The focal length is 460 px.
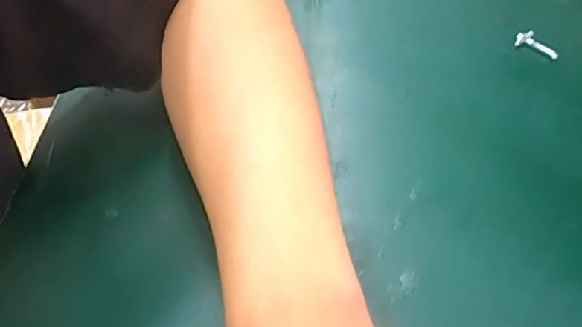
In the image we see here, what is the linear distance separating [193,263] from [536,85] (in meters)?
0.249

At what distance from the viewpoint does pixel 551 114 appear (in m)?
0.289

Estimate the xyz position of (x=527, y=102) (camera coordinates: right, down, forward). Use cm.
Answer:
(15.5, -4.0, 30.4)

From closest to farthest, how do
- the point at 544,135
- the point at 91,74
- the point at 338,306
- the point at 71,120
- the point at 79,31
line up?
the point at 338,306, the point at 79,31, the point at 91,74, the point at 544,135, the point at 71,120

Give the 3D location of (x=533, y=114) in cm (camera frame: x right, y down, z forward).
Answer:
(15.4, -3.1, 29.4)

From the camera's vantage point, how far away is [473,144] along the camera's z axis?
0.295 m

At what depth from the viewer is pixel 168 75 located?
0.256m

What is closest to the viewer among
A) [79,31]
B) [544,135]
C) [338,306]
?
[338,306]

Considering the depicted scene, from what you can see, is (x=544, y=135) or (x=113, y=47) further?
(x=544, y=135)

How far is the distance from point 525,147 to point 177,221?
0.688 ft

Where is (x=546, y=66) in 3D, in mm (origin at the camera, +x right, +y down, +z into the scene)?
(175, -66, 316)

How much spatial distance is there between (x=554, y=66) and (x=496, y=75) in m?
0.037

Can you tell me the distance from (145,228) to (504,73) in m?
0.261

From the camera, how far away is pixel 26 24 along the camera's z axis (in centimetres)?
21.3

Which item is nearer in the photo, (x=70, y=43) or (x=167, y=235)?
(x=70, y=43)

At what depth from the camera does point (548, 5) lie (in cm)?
36.8

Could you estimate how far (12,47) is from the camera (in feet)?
0.721

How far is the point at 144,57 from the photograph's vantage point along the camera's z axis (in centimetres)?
24.6

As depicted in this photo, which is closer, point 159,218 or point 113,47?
point 113,47

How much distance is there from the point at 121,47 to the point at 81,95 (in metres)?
0.116

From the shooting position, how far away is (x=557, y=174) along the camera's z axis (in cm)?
26.1

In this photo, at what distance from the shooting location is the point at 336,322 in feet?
0.564

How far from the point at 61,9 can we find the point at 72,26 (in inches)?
0.40
